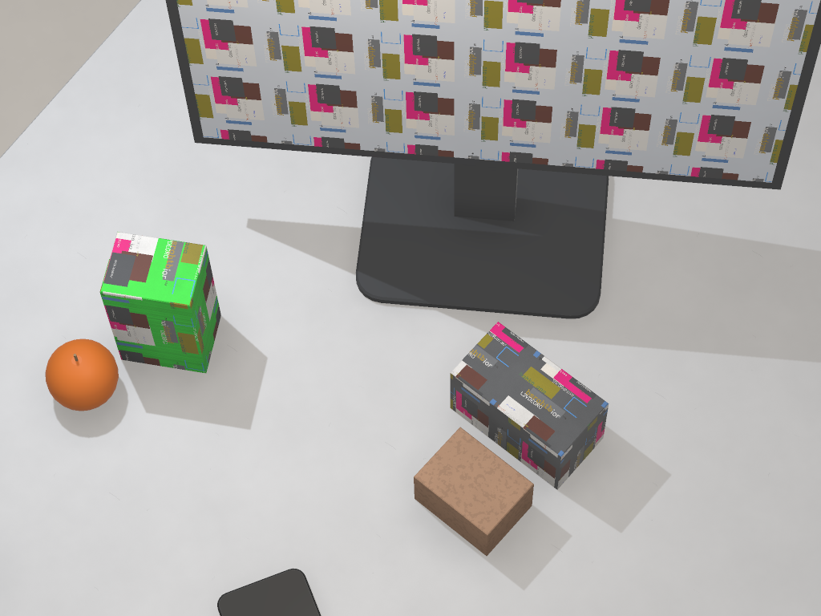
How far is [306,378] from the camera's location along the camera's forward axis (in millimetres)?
1821

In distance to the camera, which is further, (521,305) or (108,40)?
(108,40)

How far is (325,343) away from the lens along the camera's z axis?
1.836 meters

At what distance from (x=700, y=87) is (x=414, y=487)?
1.344 feet

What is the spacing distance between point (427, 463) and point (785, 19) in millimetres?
470

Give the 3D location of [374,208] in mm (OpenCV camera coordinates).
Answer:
(-33, -90, 1888)

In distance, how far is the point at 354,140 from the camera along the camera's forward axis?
1767 millimetres

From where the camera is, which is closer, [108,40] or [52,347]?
[52,347]

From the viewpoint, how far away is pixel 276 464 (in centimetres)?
178.3

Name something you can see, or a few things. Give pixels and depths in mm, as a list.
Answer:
- monitor [500,119]: 1714 mm

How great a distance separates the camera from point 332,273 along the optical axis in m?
1.869

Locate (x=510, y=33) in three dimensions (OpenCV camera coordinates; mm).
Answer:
(77, -213, 1604)

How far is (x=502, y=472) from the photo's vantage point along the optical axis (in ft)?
5.652

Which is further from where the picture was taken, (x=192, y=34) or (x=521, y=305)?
(x=521, y=305)

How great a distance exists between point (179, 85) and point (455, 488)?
0.508 meters

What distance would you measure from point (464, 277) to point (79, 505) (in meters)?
0.394

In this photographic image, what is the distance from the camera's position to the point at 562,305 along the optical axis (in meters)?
1.838

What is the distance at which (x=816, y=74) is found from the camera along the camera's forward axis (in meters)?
1.959
